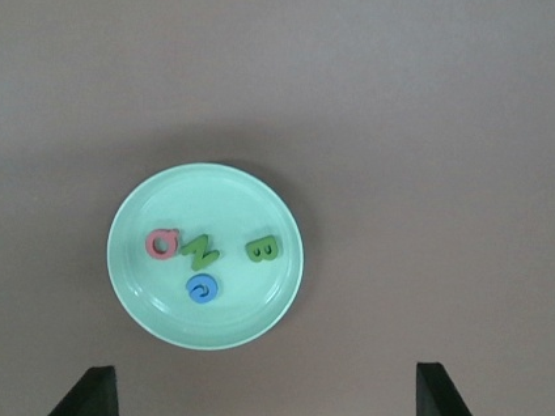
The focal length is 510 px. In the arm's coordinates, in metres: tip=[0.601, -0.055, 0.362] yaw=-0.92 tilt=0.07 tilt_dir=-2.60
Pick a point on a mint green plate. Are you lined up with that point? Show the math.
Mint green plate: pixel (214, 200)
Spot straight below the gripper: (288, 182)
Offset right in the image ~ -0.076 m
Offset up in the image ~ -0.017 m
Image right, in the arm's axes = (cos(yaw), sin(yaw)) = (cos(-0.92), sin(-0.92)) = (0.606, -0.796)
Image up, in the arm's axes = (-sin(yaw), cos(yaw)) = (0.796, 0.606)
Move = offset right * image right + offset up * image up = -0.076 * (0.606, -0.796) + (-0.017) * (0.796, 0.606) = (-0.060, 0.050) m
Goal = tip + move = (0.601, -0.055) + (-0.060, 0.050) = (0.541, -0.005) m
Length of the move = sqrt((-0.060)**2 + 0.050**2) = 0.078 m
Lined up (within 0.02 m)? 0.078 >= 0.02, so no
